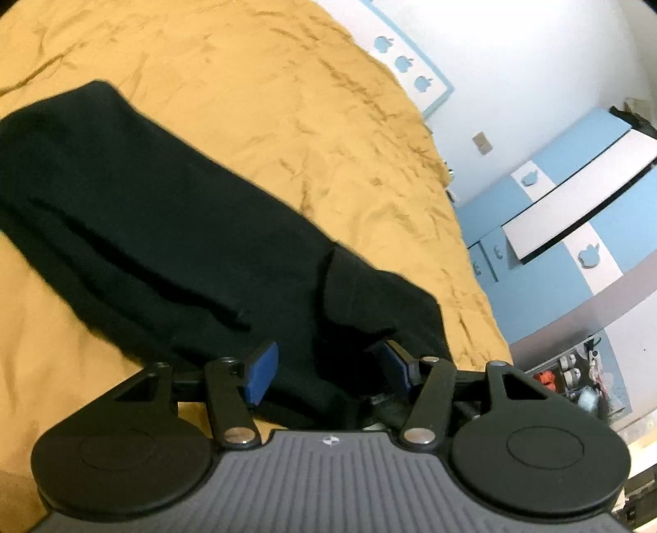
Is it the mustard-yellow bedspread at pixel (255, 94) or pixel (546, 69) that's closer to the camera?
the mustard-yellow bedspread at pixel (255, 94)
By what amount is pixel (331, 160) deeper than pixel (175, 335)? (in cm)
32.0 cm
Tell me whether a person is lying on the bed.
No, nobody is lying on the bed.
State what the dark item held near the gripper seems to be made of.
It seems to be made of soft fabric.
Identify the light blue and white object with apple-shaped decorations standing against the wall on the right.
It looks like a piece of furniture, such as a cabinet or dresser.
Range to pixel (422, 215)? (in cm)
69.5 cm
